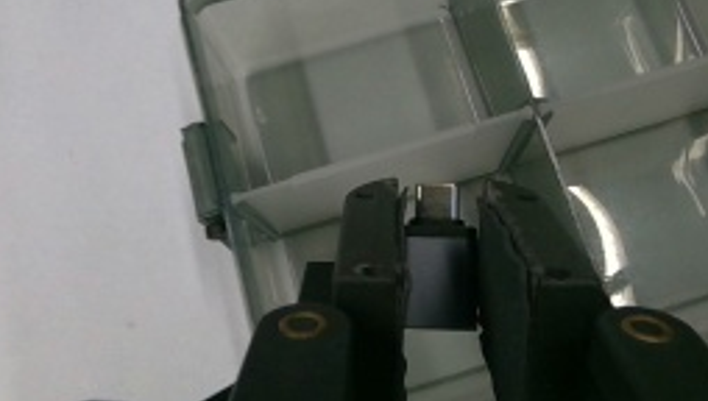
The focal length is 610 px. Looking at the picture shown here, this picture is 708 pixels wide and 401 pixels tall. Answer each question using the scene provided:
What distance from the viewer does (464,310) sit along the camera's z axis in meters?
0.092

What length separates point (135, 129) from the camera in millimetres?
172

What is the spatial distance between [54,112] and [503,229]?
0.471 feet

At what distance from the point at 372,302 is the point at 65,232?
0.417ft

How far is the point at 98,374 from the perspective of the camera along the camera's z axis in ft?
0.521

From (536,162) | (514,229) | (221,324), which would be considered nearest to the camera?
(514,229)

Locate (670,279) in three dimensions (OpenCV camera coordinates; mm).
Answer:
(80, 20, 149)

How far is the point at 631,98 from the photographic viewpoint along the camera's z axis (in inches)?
5.10

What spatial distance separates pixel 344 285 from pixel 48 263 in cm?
12.6

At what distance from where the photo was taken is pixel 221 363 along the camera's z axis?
15.6 cm

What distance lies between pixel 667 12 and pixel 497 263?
123 mm

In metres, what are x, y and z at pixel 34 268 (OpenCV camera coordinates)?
(-0.085, 0.018, 0.166)

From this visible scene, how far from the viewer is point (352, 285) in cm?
7.0

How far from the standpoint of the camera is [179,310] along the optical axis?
160mm

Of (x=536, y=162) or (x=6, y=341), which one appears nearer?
(x=536, y=162)

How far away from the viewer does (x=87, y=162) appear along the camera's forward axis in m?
0.171

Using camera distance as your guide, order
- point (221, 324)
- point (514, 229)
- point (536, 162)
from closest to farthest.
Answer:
point (514, 229) → point (536, 162) → point (221, 324)

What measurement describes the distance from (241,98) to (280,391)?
12.5 centimetres

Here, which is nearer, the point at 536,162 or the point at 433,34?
the point at 536,162

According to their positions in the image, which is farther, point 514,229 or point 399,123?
point 399,123

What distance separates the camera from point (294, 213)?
5.51 inches

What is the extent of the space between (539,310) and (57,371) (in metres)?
0.137

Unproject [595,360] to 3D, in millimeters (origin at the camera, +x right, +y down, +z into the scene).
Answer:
(26, 17, 65)
